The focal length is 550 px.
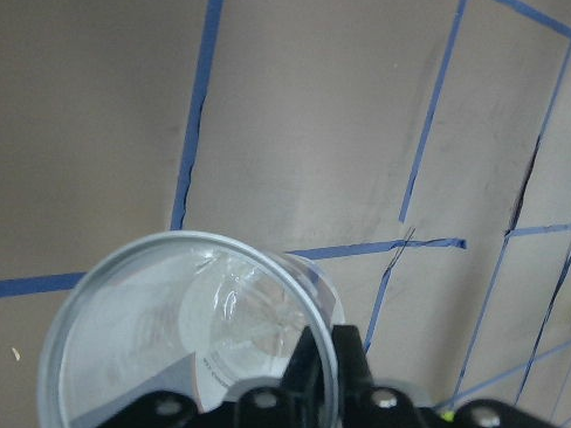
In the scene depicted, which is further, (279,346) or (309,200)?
(309,200)

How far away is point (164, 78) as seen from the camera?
12.19 inches

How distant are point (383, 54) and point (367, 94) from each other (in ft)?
0.104

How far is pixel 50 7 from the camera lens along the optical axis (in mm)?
260

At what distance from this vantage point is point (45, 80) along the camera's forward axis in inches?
10.58

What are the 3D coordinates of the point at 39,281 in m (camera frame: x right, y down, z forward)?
(-0.135, 0.037, 0.300)

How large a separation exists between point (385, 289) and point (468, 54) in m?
0.231

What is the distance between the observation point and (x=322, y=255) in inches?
17.88

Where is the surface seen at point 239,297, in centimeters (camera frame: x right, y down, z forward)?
(-1.8, 3.3, 21.3)

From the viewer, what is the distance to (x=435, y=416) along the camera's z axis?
0.107 m

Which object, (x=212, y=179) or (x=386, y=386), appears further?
(x=212, y=179)

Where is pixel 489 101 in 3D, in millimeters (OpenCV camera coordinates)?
(202, -112, 544)

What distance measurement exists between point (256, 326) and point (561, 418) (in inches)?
46.05

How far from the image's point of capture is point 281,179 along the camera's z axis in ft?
1.293

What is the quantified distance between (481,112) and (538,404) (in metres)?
0.710

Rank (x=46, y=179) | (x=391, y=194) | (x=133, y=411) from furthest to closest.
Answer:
1. (x=391, y=194)
2. (x=46, y=179)
3. (x=133, y=411)

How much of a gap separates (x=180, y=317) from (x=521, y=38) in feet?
1.598

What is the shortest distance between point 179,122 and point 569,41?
1.621ft

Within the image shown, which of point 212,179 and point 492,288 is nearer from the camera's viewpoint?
point 212,179

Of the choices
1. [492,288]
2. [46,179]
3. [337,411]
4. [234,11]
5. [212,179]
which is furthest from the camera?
[492,288]

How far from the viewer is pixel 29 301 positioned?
0.301m

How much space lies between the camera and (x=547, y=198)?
71.7 cm

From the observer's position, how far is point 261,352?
225 mm
